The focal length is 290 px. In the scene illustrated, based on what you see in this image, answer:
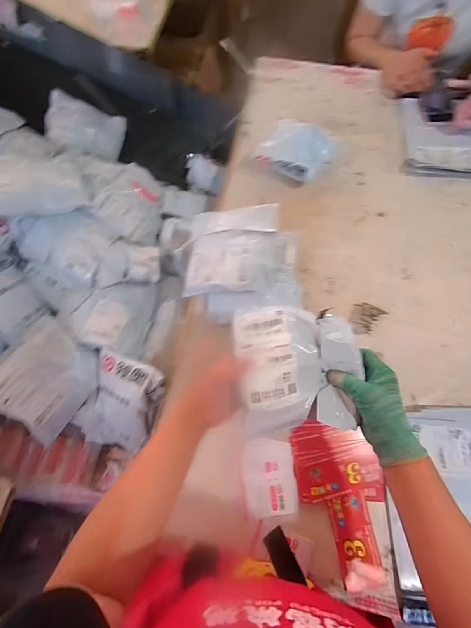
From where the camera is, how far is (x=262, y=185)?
69.4 centimetres

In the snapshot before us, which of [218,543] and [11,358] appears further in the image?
[11,358]

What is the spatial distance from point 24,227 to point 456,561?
0.936m

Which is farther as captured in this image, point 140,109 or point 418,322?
point 140,109

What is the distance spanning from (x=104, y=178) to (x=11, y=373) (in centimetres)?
50.7

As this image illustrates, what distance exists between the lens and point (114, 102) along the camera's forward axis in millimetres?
856

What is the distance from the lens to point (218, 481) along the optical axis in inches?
19.29

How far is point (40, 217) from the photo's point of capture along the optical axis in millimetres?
665

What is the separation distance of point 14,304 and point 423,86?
107.7cm

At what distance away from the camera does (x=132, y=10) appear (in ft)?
2.597

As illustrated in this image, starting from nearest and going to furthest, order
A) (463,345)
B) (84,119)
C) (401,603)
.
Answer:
1. (401,603)
2. (463,345)
3. (84,119)

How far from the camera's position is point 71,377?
2.051ft

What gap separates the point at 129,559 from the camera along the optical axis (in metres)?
0.309

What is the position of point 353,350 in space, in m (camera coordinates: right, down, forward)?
(0.164, 0.050, 0.402)

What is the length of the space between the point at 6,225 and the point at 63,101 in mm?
374

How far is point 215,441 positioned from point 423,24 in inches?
44.58

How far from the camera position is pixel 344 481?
50.4 cm

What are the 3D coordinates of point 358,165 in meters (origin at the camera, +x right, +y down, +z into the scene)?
(0.302, -0.363, 0.709)

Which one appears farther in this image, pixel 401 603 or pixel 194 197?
pixel 194 197

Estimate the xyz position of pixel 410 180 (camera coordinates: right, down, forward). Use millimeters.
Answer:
(415, -315, 687)

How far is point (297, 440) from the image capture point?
20.76 inches

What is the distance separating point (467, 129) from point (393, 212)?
269 mm

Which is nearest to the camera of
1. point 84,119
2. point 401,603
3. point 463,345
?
point 401,603
